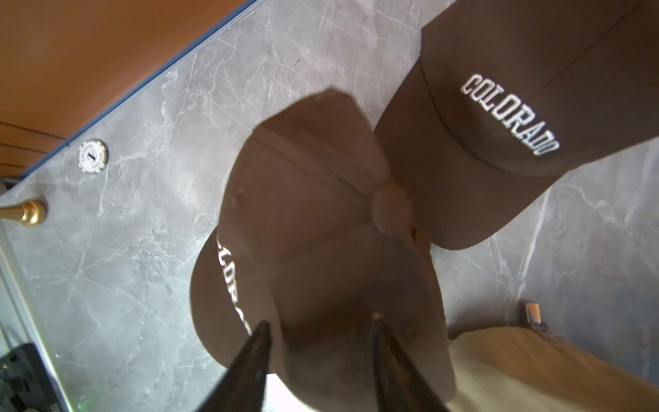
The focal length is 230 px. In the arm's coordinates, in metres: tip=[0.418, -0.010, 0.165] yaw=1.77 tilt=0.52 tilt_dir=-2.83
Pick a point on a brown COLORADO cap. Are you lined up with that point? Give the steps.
Brown COLORADO cap: pixel (527, 93)
Going straight down, the gripper lands at: (332, 259)
Offset right in the picture ≈ 0.132 m
Offset up in the picture ≈ 0.119 m
Picture right, in the arm's axes = (cos(yaw), sin(yaw)) = (cos(1.77), sin(1.77)) = (-0.198, 0.980)
Picture up, in the arm's axes = (-sin(yaw), cos(yaw)) = (-0.980, -0.198)
Move = offset right · picture right + offset up · picture up = 0.132 · (-0.198, 0.980) + 0.119 · (-0.980, -0.198) = (-0.143, 0.106) m
Target = tip + move = (0.418, -0.010) + (-0.143, 0.106) = (0.275, 0.096) m
Distance to move = √((-0.143)² + 0.106²) = 0.178 m
Lined up (within 0.02 m)? 0.178 ≥ 0.02, so no
